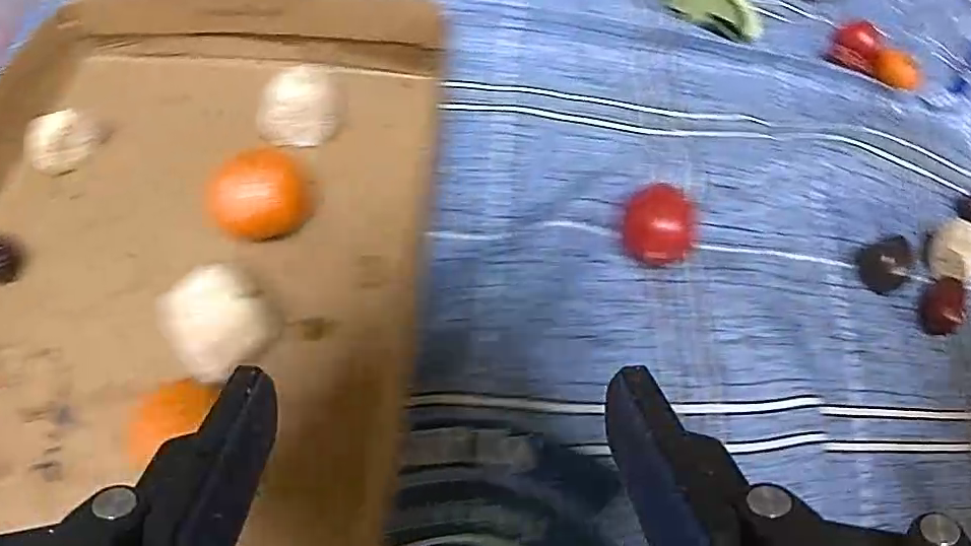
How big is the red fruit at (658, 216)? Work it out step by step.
True span ~ 3.1 cm
Edge pixels: (658, 183), (658, 265)
Apparent span = 265 - 183 = 82 px
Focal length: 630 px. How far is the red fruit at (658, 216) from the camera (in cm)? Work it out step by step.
Distance = focal length * true span / apparent span = 630 * 3.1 / 82 = 23.8 cm
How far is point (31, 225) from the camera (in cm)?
22.3
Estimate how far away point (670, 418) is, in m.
0.09
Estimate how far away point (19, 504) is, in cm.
15.4
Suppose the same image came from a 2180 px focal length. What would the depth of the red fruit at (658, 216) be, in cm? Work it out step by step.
Distance = focal length * true span / apparent span = 2180 * 3.1 / 82 = 82.4 cm
